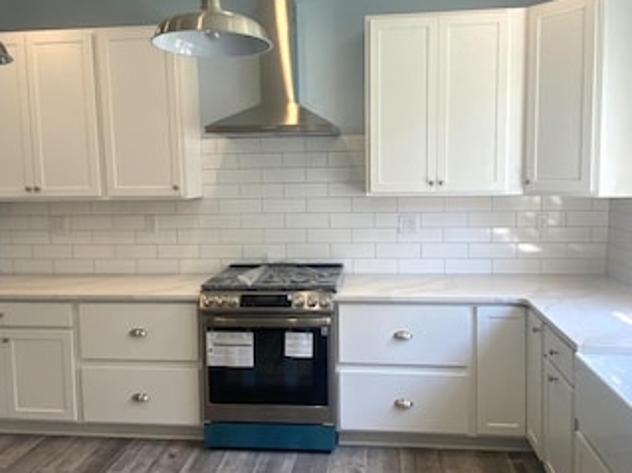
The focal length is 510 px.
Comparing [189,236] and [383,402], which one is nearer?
[383,402]

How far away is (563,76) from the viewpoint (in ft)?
8.33

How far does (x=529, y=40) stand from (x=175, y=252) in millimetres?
2483

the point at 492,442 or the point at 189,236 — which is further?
the point at 189,236

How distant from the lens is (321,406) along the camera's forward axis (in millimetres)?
2785

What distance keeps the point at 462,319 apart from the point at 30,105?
2.78m

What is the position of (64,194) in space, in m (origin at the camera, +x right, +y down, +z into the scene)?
(-1.52, -0.26, 3.15)

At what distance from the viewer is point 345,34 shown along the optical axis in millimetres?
3120

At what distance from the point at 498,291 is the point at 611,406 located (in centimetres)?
111

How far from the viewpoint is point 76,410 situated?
119 inches

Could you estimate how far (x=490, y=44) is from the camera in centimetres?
272

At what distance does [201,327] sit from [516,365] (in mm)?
1674

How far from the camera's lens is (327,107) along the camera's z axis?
10.5 ft

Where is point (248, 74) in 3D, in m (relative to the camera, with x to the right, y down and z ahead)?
(-0.42, -1.03, 3.20)

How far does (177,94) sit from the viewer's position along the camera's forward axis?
299cm

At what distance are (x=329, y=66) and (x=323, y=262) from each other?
1.24m

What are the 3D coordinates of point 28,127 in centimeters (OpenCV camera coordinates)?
(-172, -66, 311)

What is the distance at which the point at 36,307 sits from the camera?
296 centimetres

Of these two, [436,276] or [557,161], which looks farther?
[436,276]

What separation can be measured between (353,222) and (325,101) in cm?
78

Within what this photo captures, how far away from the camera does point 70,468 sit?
9.14 feet
